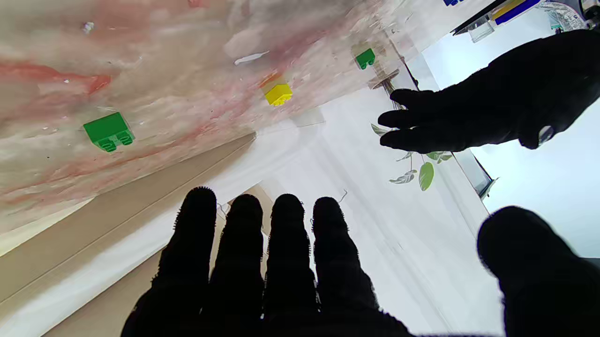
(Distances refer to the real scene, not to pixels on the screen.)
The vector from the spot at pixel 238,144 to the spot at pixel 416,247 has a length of 69 centimetres.
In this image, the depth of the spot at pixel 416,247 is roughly 87 centimetres.
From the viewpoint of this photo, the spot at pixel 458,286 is 92 centimetres away.
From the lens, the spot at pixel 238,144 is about 64 centimetres away.
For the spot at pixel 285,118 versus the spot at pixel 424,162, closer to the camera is the spot at pixel 285,118.
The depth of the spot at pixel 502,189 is 233 centimetres.
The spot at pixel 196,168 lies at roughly 57 centimetres from the camera.
